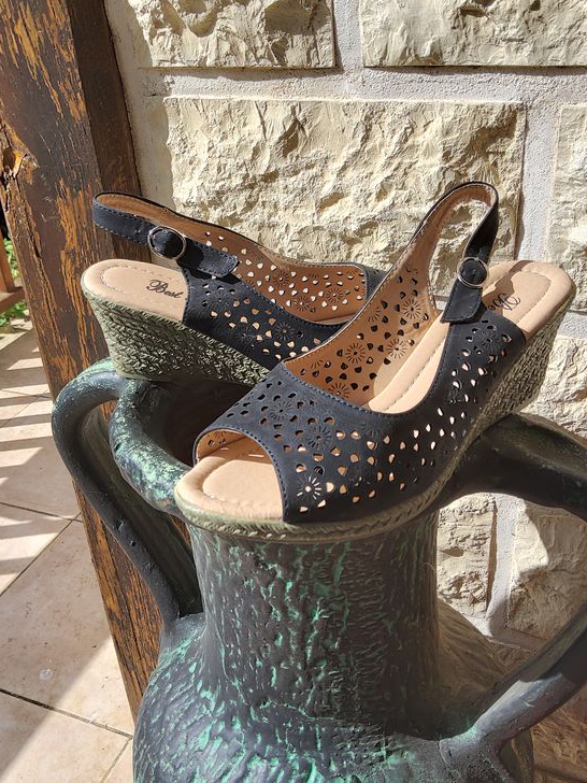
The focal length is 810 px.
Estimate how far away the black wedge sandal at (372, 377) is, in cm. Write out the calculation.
Edges: (181, 500), (495, 191)
Physical size: about 20.4 cm
Size in pixels = sqrt((495 - 181)^2 + (500 - 191)^2) = 441 px
Depth = focal length * physical size / size in pixels = 810 * 20.4 / 441 = 37.5 cm
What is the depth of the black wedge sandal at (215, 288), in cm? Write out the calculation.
Edges: (91, 205), (373, 292)
Physical size: about 16.9 cm
Size in pixels = sqrt((373 - 91)^2 + (292 - 205)^2) = 295 px
Depth = focal length * physical size / size in pixels = 810 * 16.9 / 295 = 46.4 cm
